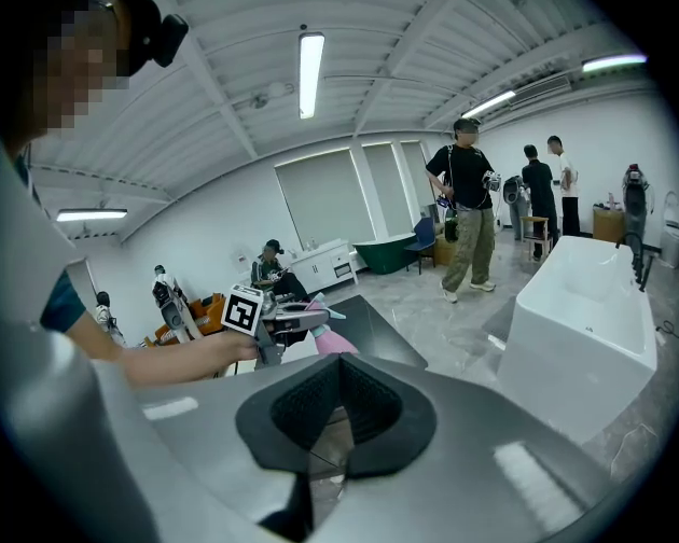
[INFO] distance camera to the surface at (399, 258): 10 ft
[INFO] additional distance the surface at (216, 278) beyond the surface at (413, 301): 3 ft
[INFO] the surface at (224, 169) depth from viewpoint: 8 ft
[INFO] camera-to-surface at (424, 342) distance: 4 ft
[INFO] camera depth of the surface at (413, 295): 7 ft
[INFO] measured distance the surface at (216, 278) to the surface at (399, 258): 13 ft
